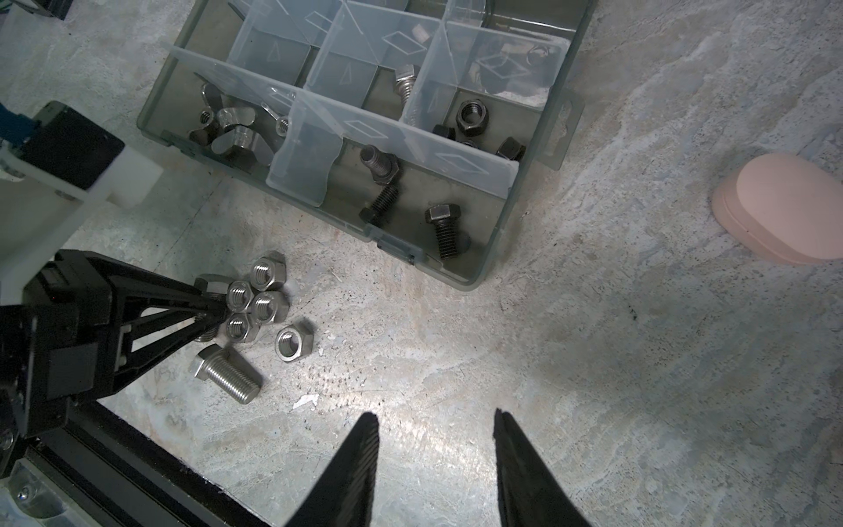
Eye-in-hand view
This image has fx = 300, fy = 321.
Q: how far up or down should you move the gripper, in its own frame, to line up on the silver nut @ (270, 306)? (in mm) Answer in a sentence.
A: The gripper's vertical error to the silver nut @ (270, 306), expressed in its own frame, is 47 millimeters down.
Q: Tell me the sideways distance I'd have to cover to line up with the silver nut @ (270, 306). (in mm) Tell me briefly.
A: Roughly 123 millimeters left for the silver nut @ (270, 306).
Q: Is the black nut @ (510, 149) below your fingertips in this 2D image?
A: No.
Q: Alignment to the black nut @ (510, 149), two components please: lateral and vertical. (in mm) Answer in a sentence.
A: Move 52 millimeters right and 60 millimeters up.
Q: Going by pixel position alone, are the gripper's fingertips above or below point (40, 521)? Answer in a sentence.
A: The gripper's fingertips appear above point (40, 521) in the 2D image.
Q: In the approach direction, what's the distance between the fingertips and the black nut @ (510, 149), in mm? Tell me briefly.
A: 137 millimeters in the pointing direction.
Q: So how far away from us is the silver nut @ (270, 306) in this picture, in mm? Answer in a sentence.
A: It's roughly 231 millimeters from the lens.
